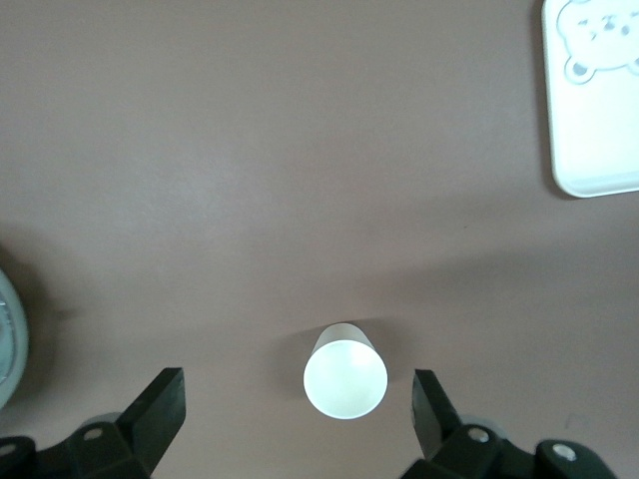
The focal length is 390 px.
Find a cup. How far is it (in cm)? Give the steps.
Position in the image: (344, 369)
Edge pixels: (310, 355), (384, 392)
Apparent size = √((384 - 310)² + (392 - 355)²) = 83 px
Real size ≈ 7.4 cm
Depth = focal length · real size / apparent size = 390 · 7.4 / 83 = 34.8 cm
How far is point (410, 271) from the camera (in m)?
0.42
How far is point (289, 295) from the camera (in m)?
0.43
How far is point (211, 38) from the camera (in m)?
0.40
